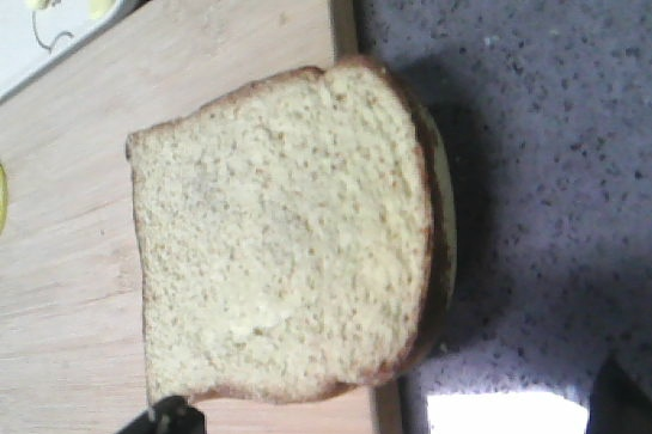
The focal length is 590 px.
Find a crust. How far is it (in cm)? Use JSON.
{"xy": [437, 202], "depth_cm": 17.2}
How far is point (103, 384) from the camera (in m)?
0.298
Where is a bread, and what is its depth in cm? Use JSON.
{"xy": [293, 209], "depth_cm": 20.0}
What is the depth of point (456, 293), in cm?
20.3
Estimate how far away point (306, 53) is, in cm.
22.3
